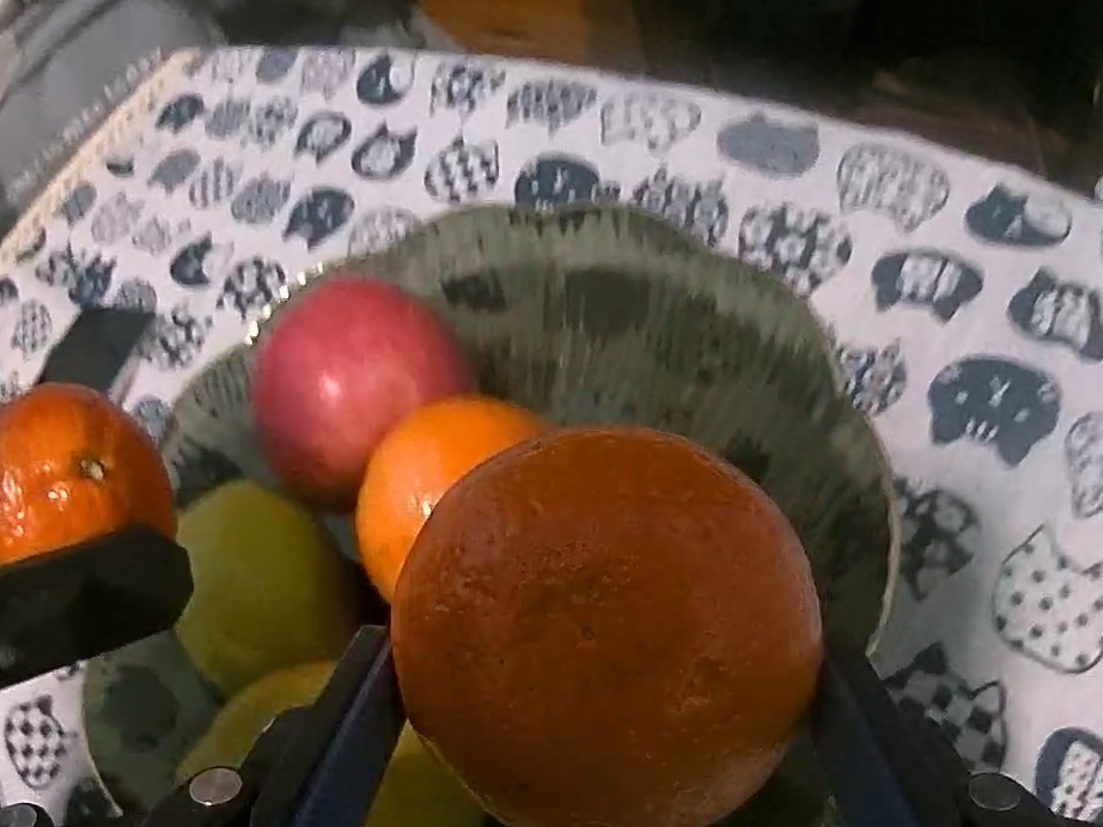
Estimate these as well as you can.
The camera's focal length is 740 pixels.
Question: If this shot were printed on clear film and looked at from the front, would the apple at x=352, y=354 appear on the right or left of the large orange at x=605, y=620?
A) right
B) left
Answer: B)

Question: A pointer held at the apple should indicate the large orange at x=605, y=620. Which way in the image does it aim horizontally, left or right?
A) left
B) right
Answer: B)

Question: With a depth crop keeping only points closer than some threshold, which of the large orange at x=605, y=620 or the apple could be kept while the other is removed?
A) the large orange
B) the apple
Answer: A)

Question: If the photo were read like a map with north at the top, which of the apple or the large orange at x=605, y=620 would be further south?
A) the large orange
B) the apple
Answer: A)

